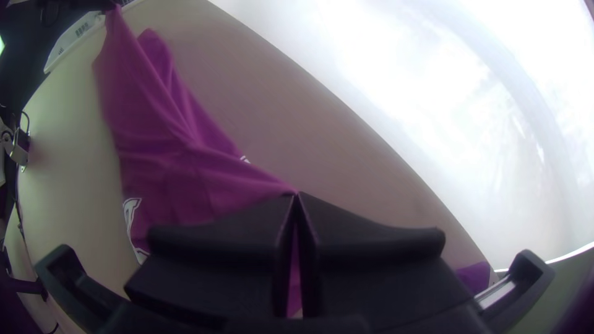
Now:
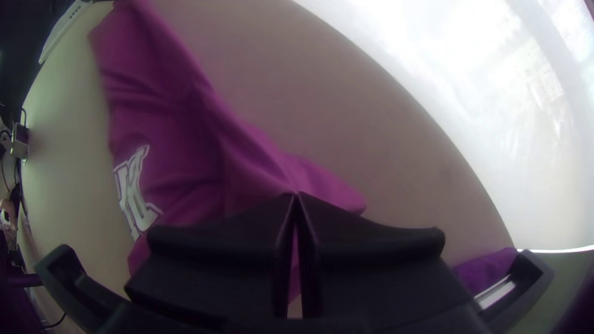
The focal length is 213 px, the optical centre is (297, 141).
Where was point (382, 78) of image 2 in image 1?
[366, 135]
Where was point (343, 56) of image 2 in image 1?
[336, 117]
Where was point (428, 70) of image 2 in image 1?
[404, 125]
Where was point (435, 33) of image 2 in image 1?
[412, 92]
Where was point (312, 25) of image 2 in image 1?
[312, 89]
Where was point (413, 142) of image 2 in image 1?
[389, 185]
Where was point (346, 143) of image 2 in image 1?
[338, 186]
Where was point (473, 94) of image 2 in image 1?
[442, 142]
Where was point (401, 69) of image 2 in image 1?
[382, 127]
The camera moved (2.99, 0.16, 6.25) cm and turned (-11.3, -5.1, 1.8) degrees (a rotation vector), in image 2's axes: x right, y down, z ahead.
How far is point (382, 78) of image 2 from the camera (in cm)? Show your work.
Same point in image 1: (366, 135)
Lens distortion: too large to triangulate
Depth by eye ~ 22.7 cm
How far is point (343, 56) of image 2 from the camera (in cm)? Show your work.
Same point in image 1: (336, 117)
Lens distortion: too large to triangulate
Depth by eye ~ 23.2 cm
